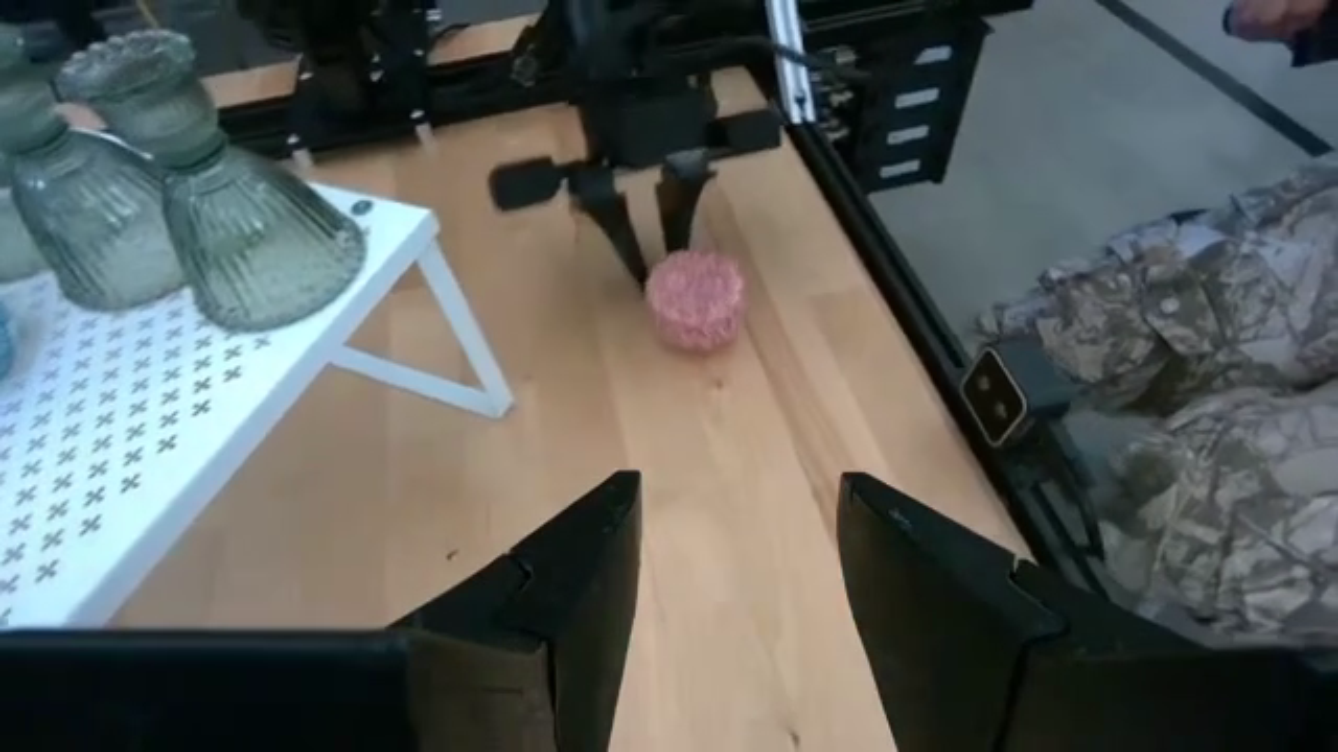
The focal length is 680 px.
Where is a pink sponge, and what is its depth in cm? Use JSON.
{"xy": [695, 285], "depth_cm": 43.0}
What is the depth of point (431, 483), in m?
0.396
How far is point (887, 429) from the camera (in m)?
0.396
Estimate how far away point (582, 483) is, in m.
0.389
